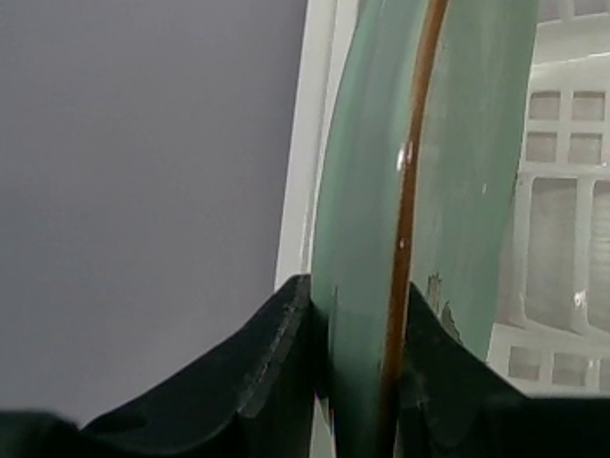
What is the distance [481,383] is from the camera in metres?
0.086

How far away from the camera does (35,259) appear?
9.52 inches

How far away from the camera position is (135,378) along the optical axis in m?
0.294

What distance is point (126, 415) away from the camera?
0.079 meters

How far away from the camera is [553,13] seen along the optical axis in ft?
0.935

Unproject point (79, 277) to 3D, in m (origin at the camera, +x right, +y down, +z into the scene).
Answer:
(-0.082, 0.017, 0.260)

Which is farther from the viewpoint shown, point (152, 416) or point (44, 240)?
point (44, 240)

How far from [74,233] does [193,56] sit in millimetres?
99

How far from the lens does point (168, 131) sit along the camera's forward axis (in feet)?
0.977

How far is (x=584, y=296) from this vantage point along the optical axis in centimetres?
29.4

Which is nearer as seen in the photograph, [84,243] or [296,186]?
[296,186]

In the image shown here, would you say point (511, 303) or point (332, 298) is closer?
point (332, 298)

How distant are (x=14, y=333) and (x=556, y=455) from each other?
23.3 centimetres

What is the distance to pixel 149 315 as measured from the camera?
0.298m

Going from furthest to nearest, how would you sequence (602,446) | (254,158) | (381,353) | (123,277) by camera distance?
1. (254,158)
2. (123,277)
3. (381,353)
4. (602,446)

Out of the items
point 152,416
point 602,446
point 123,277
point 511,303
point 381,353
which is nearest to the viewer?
point 602,446

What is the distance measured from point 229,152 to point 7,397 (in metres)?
0.154

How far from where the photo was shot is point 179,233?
1.023 ft

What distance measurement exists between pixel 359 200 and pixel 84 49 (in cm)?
17.0

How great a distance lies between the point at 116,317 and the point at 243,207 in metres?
0.099

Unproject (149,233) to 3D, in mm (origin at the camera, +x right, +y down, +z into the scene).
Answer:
(-64, 2, 293)

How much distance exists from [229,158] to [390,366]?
0.248m

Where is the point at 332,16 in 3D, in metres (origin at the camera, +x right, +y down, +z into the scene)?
(0.009, -0.068, 0.217)
